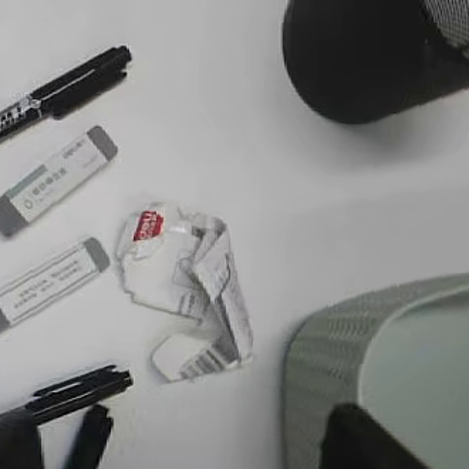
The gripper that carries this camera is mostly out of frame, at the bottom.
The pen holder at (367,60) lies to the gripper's right.
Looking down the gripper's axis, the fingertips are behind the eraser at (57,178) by 20.1 cm.
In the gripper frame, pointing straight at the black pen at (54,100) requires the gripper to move up.
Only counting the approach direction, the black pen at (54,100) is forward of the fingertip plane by 21.6 cm.
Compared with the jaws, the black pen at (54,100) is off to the left.
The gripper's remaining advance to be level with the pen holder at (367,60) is 21.9 cm.
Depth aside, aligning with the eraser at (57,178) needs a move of 5.2 cm left and 0.2 cm up.
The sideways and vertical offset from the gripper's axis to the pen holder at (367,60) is 8.2 cm right and 4.8 cm up.
